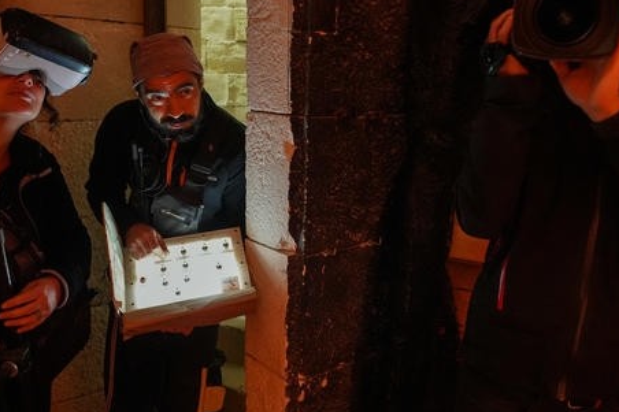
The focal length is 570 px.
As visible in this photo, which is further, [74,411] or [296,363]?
[74,411]

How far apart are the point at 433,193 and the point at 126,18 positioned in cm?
173

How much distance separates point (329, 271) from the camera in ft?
6.99

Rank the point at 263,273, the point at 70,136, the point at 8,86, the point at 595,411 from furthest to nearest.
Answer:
the point at 70,136 > the point at 263,273 > the point at 8,86 > the point at 595,411

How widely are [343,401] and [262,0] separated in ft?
5.13

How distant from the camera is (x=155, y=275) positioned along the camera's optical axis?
80.7 inches

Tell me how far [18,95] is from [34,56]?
16 centimetres

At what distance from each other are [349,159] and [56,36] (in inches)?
39.8

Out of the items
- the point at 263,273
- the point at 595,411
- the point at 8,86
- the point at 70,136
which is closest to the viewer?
the point at 595,411

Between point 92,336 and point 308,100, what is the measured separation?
1789 mm

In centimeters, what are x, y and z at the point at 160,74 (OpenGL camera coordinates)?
(-56, 50, -222)

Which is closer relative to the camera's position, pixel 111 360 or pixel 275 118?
pixel 275 118

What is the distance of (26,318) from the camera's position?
5.94 feet

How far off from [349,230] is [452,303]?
55 centimetres

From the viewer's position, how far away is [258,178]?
84.7 inches

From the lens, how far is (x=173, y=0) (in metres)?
2.97

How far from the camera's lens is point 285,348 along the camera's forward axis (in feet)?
6.94

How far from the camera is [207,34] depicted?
4091 millimetres

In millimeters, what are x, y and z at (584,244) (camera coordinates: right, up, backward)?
(679, -95, -1370)

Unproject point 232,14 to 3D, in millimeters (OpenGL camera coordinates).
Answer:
(-529, 1330, -4034)

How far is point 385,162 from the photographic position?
7.18 feet

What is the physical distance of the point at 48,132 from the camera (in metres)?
2.66
